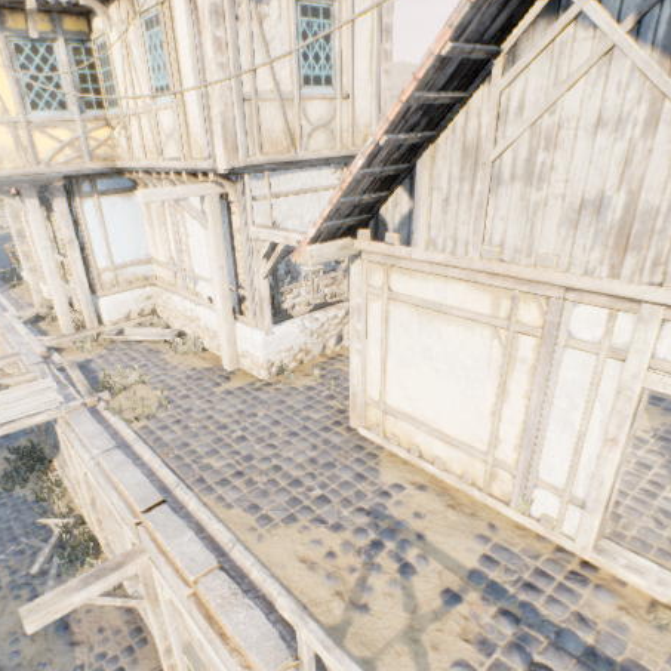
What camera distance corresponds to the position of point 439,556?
5395 millimetres

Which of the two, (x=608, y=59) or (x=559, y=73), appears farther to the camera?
(x=559, y=73)

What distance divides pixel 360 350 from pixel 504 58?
12.9 feet

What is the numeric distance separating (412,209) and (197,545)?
4704 millimetres

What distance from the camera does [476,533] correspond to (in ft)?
18.8

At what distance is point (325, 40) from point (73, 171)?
5963 mm

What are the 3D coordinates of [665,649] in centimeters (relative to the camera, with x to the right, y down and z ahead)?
(302, 291, 443)

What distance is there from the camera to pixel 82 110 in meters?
10.2

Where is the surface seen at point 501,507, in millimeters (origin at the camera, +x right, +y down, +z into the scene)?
(2071, 2197, 6038)

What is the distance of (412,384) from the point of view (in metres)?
6.67

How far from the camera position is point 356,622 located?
4.58 m

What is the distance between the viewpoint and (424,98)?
4.55 m

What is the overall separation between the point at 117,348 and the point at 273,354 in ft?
14.5

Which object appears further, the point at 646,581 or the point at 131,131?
the point at 131,131

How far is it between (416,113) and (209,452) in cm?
543

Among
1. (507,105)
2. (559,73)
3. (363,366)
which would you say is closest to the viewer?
(559,73)

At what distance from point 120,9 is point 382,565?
10.2 m

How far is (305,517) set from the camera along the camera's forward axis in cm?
595

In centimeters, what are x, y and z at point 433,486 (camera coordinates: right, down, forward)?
(132, 211, 652)

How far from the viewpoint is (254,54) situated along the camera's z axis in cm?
779

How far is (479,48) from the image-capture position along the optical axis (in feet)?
14.3

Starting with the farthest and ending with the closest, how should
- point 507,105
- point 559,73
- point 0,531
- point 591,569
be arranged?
point 0,531
point 591,569
point 507,105
point 559,73

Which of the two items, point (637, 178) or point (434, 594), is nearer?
point (637, 178)
